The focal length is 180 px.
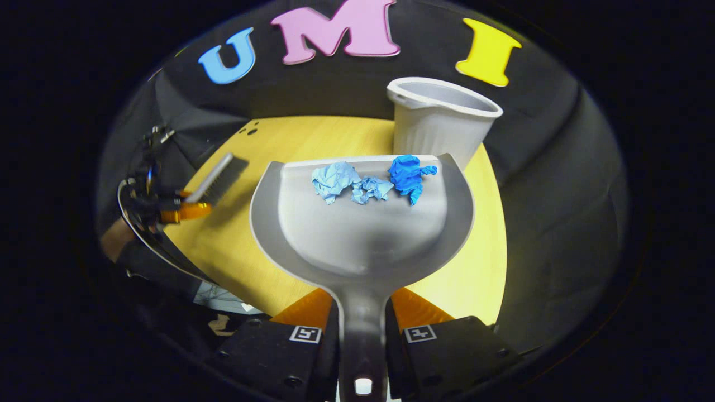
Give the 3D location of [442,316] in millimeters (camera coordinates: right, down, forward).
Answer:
(51, 77, 80)

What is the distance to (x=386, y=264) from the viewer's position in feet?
0.499

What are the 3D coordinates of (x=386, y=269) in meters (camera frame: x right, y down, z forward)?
(0.025, 0.065, 0.149)

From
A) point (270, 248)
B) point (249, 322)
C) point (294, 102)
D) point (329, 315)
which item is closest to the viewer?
point (249, 322)

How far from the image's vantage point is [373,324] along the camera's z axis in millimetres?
89

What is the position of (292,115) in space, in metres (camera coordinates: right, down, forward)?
(-0.185, -0.287, 0.419)

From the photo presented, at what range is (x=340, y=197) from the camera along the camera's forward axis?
187mm

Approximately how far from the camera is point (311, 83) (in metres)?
0.309

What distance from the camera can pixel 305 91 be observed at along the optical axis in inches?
13.13

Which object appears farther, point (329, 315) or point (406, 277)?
point (406, 277)

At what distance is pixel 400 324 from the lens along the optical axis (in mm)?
79

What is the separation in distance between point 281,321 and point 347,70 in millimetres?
432

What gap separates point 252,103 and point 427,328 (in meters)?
0.628

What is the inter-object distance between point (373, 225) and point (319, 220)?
2.11 inches

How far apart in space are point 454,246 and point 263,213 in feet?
0.570

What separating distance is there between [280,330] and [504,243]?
28.1 cm

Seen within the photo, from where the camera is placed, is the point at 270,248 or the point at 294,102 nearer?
the point at 270,248

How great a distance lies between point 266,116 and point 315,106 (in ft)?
0.605

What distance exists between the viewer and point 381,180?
18.6cm

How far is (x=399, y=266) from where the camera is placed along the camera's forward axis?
14.9cm

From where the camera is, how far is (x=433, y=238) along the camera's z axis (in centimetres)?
15.5

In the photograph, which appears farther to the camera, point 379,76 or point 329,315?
point 379,76

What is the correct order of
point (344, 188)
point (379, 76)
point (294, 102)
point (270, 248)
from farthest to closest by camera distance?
point (294, 102) > point (379, 76) > point (344, 188) > point (270, 248)
